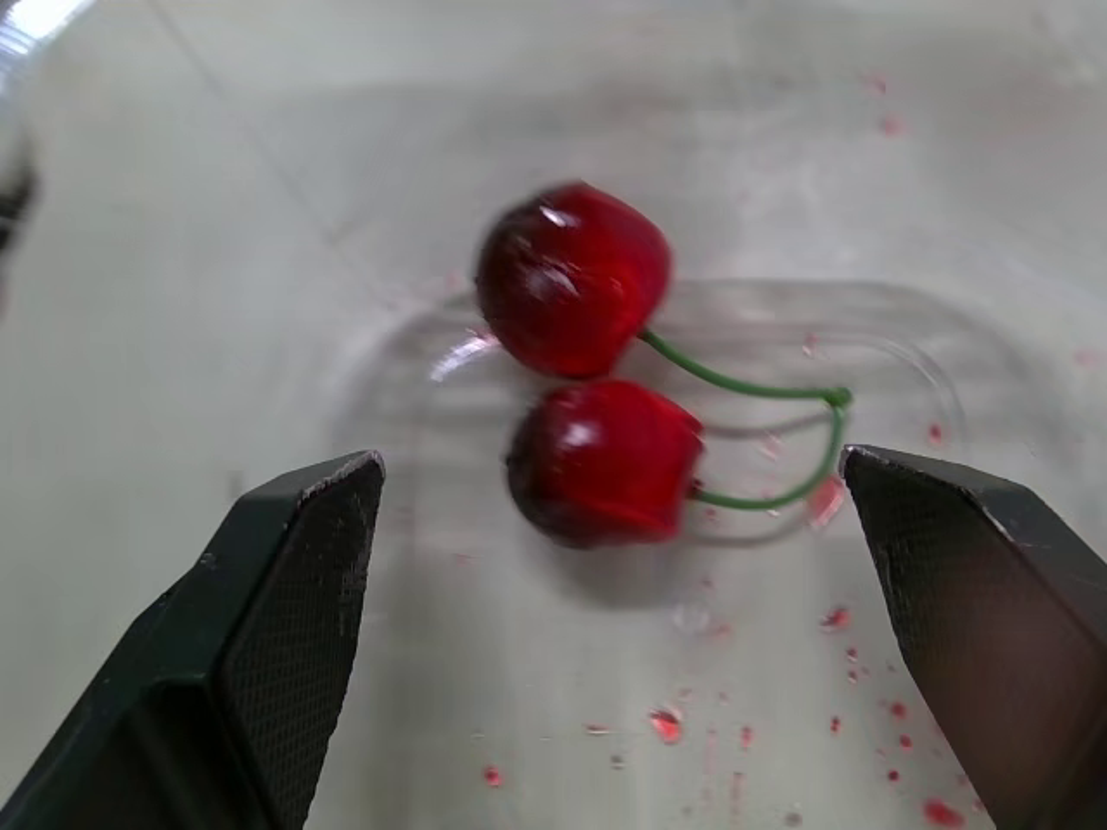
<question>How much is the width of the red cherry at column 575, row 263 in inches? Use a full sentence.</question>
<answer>The true width of the red cherry at column 575, row 263 is 1.2 in.</answer>
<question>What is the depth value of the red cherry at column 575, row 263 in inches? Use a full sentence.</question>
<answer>The camera's distance to the red cherry at column 575, row 263 comes out to 4.3 in.</answer>
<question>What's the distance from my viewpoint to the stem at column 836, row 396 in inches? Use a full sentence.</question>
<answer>The picture puts the stem at column 836, row 396 at a depth of 4.7 in.</answer>
